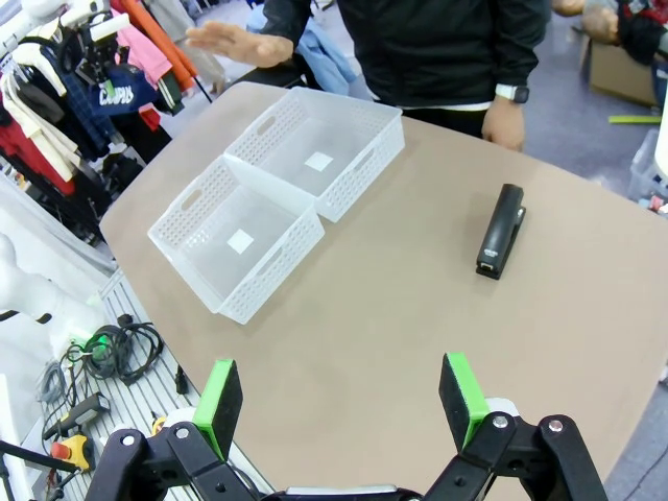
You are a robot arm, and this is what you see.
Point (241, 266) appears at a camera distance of 62.3 cm.
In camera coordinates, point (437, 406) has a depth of 40.0 cm.
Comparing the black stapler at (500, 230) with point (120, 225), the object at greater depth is point (120, 225).
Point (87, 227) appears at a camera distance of 218.1 cm.
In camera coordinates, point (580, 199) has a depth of 45.7 cm.
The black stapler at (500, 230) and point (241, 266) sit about 40.9 cm from each other.
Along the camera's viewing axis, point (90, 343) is 81.4 cm out.
